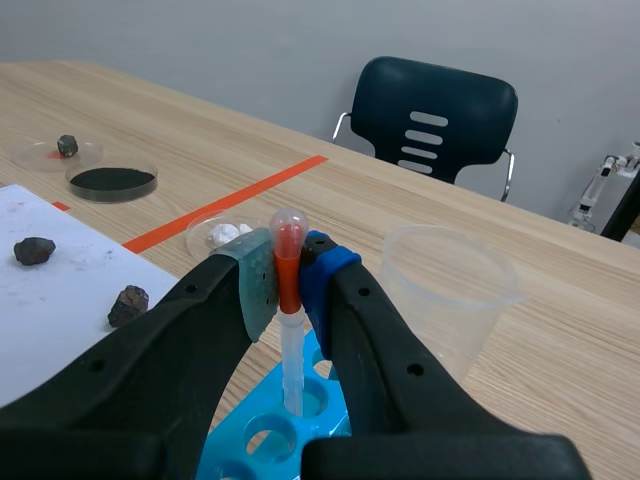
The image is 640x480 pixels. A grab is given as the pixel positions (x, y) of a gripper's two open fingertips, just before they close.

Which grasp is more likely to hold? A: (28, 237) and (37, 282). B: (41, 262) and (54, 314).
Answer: A

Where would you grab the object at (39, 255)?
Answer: [[10, 245], [59, 269]]

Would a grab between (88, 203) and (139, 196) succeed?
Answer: No

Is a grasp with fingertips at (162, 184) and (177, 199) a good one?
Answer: No

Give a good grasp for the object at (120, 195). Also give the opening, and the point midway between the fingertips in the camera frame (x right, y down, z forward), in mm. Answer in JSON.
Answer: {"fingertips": [[73, 201], [164, 184]], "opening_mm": 89, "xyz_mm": [-211, -47, 402]}

